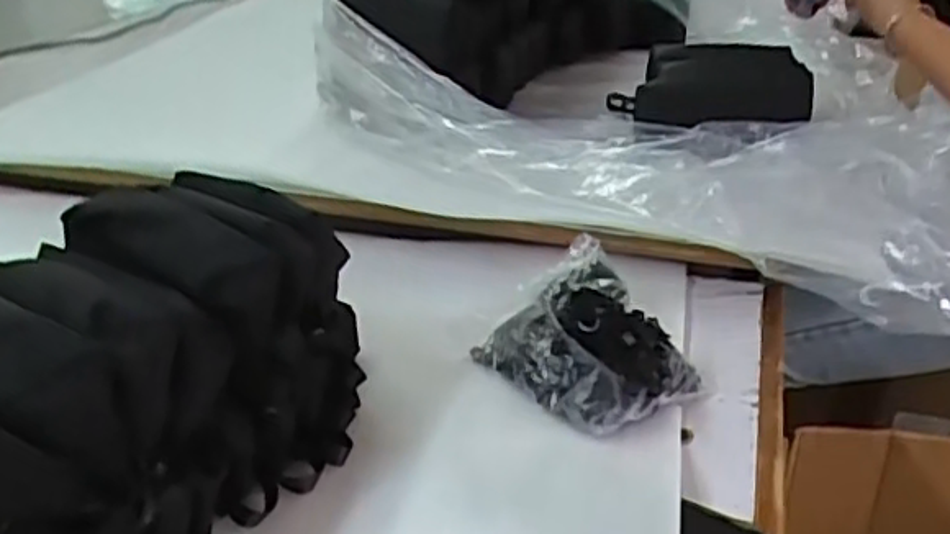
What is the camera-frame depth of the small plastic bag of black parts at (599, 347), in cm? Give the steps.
Edge pixels: (558, 264), (700, 395)
True size across the view: about 15.1 cm
Size in the image = sqrt((700 - 558)^2 + (395 - 264)^2) = 193 px
Focal length: about 910 px
Distance = focal length * true size / size in the image = 910 * 15.1 / 193 = 71.2 cm
